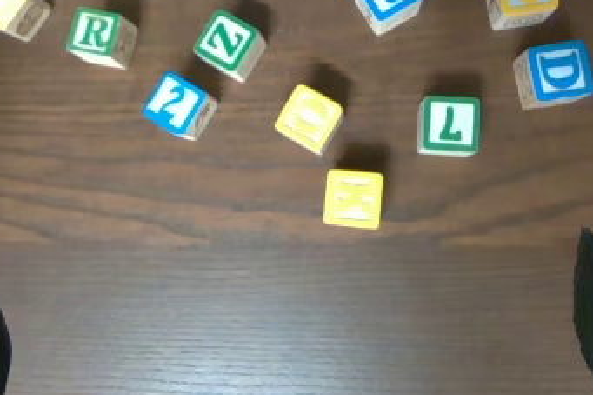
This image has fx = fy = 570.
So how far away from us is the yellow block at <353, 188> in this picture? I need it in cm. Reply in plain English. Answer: Estimated at 31.1 centimeters.
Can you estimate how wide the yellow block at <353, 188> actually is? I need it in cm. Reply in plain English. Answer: Around 3.0 centimeters, I'd say.
